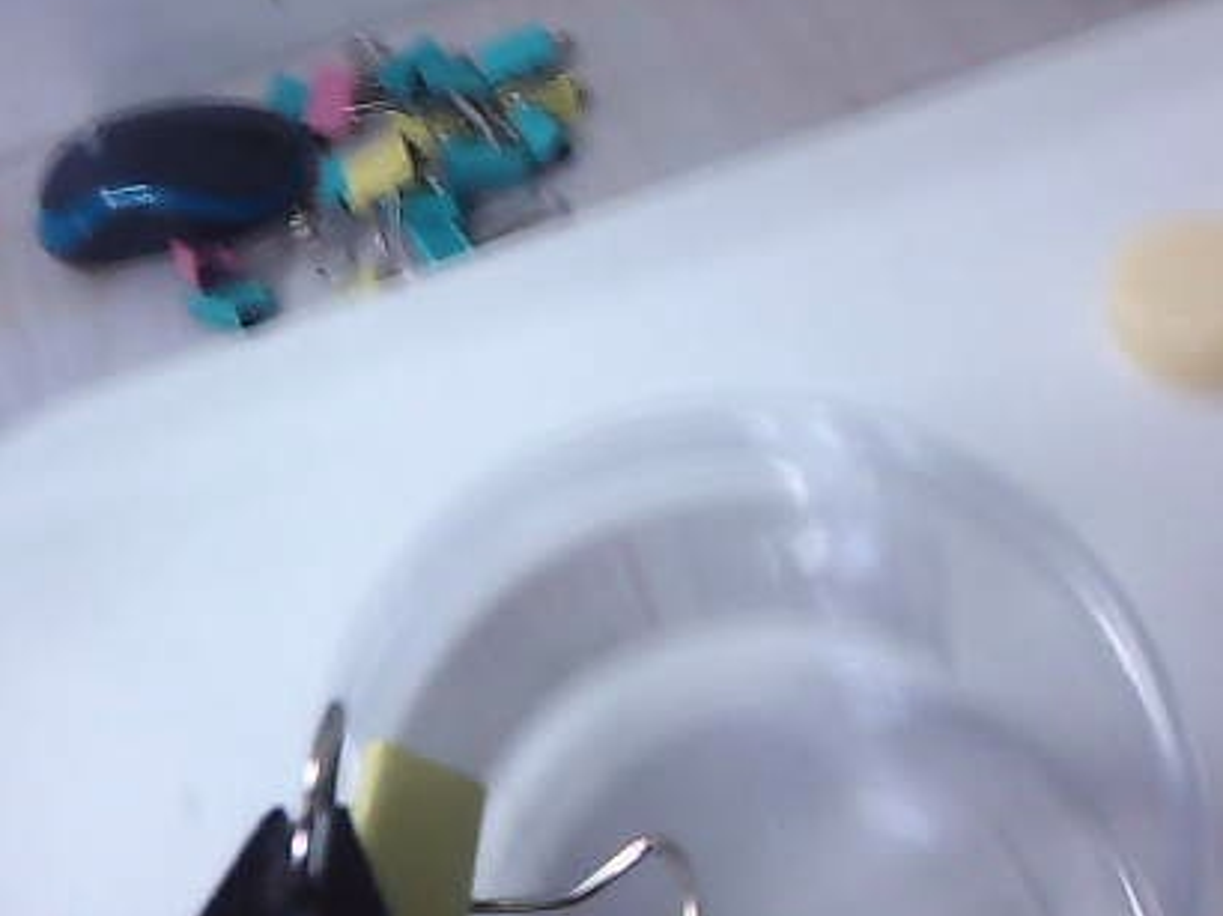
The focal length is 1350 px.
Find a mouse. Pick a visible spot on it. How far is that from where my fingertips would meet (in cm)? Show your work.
Where the fingertips would meet: at (317, 828), depth ≈ 9.6 cm
Mouse: at (198, 171), depth ≈ 45.1 cm
Ahead = object depth − fingertip depth = 45.1 − 9.6 = 35.5 cm
Right of the fingertips ≈ -7.3 cm
Down from the fingertips ≈ -8.0 cm
Total distance = √(ahead² + right² + down²) = √(35.5² + (-7.3)² + (-8.0)²) = 37.1 cm
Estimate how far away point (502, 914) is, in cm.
21.1
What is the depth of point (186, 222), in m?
0.450
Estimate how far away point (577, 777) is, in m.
0.224
